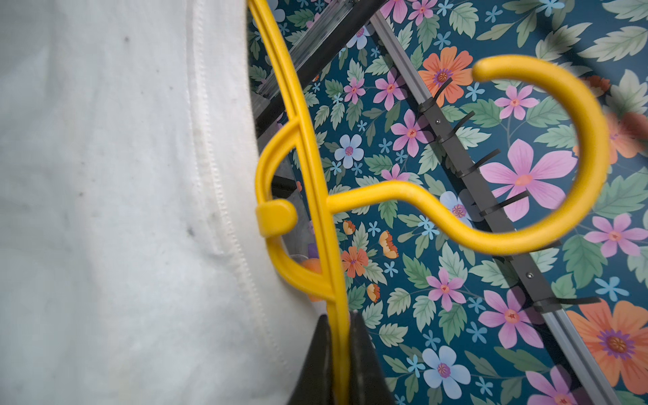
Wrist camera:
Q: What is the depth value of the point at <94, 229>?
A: 7.6 centimetres.
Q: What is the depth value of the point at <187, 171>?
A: 7.3 centimetres.
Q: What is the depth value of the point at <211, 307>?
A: 7.4 centimetres.
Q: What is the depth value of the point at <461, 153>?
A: 41.8 centimetres.
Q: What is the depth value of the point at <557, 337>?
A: 32.8 centimetres.
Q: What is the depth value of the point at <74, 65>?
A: 8.0 centimetres.
